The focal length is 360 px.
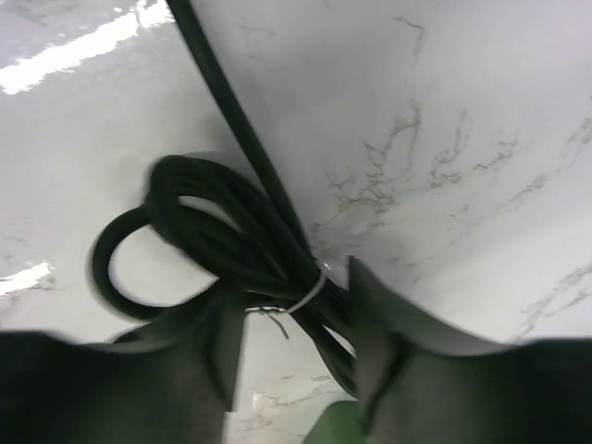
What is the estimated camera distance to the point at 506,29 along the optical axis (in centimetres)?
12.7

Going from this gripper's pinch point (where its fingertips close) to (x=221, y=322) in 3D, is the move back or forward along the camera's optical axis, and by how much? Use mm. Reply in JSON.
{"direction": "back", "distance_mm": 51}

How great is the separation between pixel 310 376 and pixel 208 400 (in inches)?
5.50

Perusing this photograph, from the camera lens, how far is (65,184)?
0.431ft

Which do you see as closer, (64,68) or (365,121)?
(64,68)

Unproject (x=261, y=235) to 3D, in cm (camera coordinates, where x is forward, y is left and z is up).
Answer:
(13.6, 1.5, -0.4)

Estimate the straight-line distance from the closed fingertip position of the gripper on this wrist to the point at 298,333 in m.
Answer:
0.059

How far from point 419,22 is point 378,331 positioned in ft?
0.335

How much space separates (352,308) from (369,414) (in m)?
0.040

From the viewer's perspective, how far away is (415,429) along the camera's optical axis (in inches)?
2.73

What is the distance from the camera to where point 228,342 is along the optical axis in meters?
0.109

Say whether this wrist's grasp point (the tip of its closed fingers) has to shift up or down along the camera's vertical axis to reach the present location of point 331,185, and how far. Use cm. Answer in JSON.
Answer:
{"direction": "up", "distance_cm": 3.4}

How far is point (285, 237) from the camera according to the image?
138 millimetres

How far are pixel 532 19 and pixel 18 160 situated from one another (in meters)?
0.187

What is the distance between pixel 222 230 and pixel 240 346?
4.3cm

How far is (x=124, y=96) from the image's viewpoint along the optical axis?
0.391ft

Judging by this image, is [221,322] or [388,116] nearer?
[221,322]

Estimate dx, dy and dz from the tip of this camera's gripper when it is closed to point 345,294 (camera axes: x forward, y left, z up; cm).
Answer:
(0.7, -2.1, -1.2)

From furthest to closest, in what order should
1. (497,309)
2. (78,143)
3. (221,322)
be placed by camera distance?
(497,309) > (78,143) > (221,322)

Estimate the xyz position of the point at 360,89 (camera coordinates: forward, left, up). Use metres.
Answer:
(0.130, -0.021, 0.048)

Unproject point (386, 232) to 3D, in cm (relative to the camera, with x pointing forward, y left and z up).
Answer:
(16.6, -3.9, -0.4)

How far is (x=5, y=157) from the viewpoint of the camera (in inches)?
4.85

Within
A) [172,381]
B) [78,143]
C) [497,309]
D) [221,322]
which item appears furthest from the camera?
[497,309]

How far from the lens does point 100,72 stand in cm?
11.4

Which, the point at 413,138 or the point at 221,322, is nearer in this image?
the point at 221,322

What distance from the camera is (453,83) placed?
13.5cm

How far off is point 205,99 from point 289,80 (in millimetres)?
29
